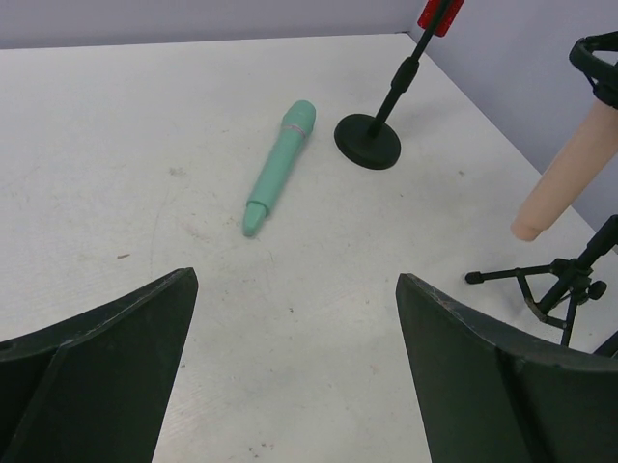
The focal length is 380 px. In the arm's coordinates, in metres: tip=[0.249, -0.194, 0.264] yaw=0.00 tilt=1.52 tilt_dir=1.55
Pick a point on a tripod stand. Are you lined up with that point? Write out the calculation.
Tripod stand: at (574, 285)
Spot straight below the gripper: (223, 409)
Gap right in the picture ~ 0.346 m
Gap up in the picture ~ 0.128 m
Picture right, in the arm's axes = (cos(yaw), sin(yaw)) = (cos(0.00), sin(0.00)) = (1.000, 0.000)
Picture up, in the arm's axes = (-sin(yaw), cos(yaw)) = (0.000, 1.000)
Move = gap right * picture right + gap up * picture up = 0.346 * (1.000, 0.000) + 0.128 * (0.000, 1.000) = (0.346, 0.128) m
New position = tip + move = (0.249, -0.194) + (0.346, 0.128) = (0.595, -0.066) m
Length of the move = sqrt(0.346**2 + 0.128**2) = 0.369 m
Lined up (within 0.02 m)? 0.369 >= 0.02, so no
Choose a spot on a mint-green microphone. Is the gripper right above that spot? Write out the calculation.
Mint-green microphone: at (296, 124)
Spot straight below the gripper: (223, 409)
Gap right in the picture ~ 0.042 m
Gap up in the picture ~ 0.354 m
Picture right, in the arm's axes = (cos(yaw), sin(yaw)) = (cos(0.00), sin(0.00)) = (1.000, 0.000)
Picture up, in the arm's axes = (-sin(yaw), cos(yaw)) = (0.000, 1.000)
Move = gap right * picture right + gap up * picture up = 0.042 * (1.000, 0.000) + 0.354 * (0.000, 1.000) = (0.042, 0.354) m
New position = tip + move = (0.249, -0.194) + (0.042, 0.354) = (0.291, 0.160) m
Length of the move = sqrt(0.042**2 + 0.354**2) = 0.356 m
Lined up (within 0.02 m)? 0.356 >= 0.02, so no
